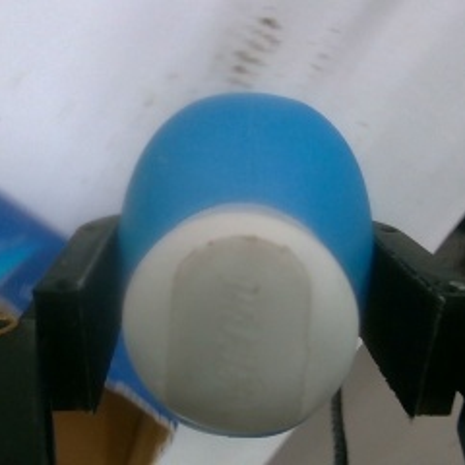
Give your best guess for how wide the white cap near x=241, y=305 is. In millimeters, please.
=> Something like 38 mm.
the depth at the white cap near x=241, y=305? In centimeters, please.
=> The depth is 6.6 cm.
